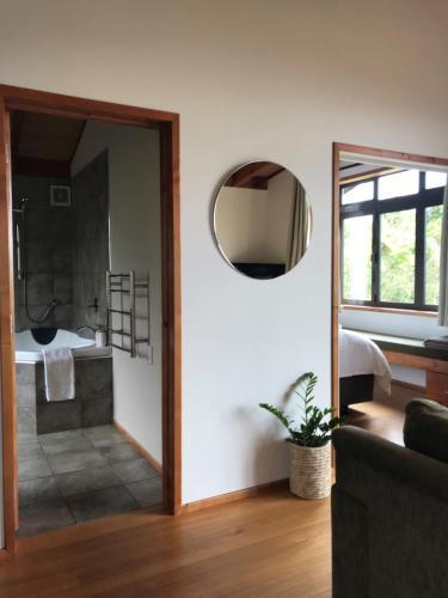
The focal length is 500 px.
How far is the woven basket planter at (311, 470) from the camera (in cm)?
275.6
